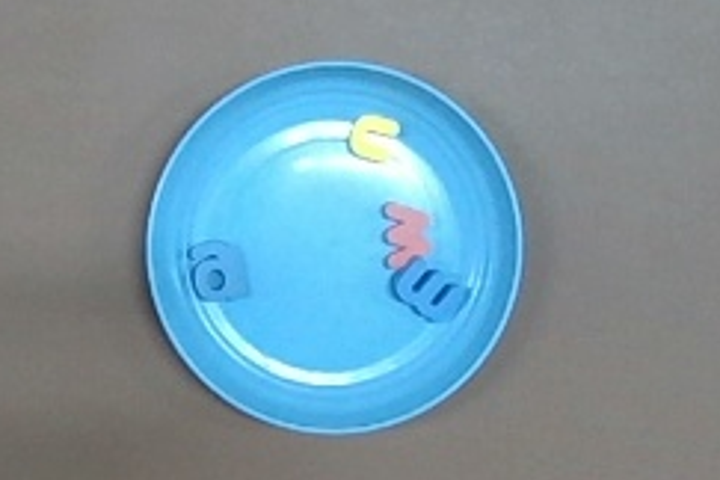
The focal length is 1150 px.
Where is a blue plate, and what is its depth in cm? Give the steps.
Pixel: (333, 241)
Edges: (146, 247), (520, 247)
Size in the image = 520 - 146 = 374 px
Actual size ≈ 19.7 cm
Distance from the camera = focal length · actual size / size in the image = 1150 · 19.7 / 374 = 60.6 cm
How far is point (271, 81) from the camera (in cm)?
59.6
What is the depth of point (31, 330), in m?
0.63
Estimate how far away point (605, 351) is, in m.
0.63
